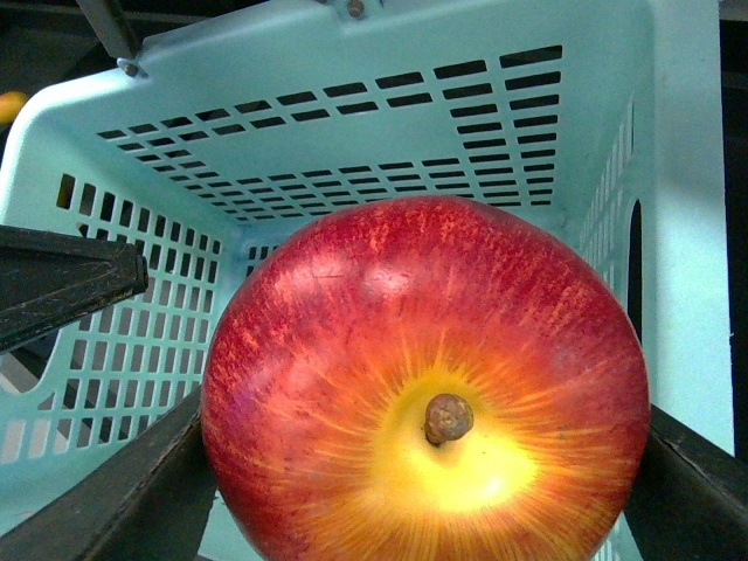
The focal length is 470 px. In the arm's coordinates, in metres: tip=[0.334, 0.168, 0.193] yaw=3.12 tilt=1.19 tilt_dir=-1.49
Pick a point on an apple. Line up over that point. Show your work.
Apple: at (428, 364)
Where the gripper would land: (410, 390)
Offset right in the image ≈ 0.007 m
Offset up in the image ≈ -0.012 m, after correcting for the viewing angle (in raw pixels, the point is above the landing spot)
Image right, in the arm's axes = (cos(yaw), sin(yaw)) = (cos(3.12), sin(3.12)) = (-1.000, 0.022)
Image up, in the arm's axes = (-sin(yaw), cos(yaw)) = (-0.022, -1.000)
Move = offset right × image right + offset up × image up = 0.007 × (-1.000, 0.022) + (-0.012) × (-0.022, -1.000) = (-0.007, 0.012) m
Target = tip + move = (0.334, 0.168) + (-0.007, 0.012) = (0.327, 0.180) m
Distance to move = √((-0.007)² + 0.012²) = 0.014 m
Lined up before the move (within 0.02 m)? 0.014 < 0.02, so yes
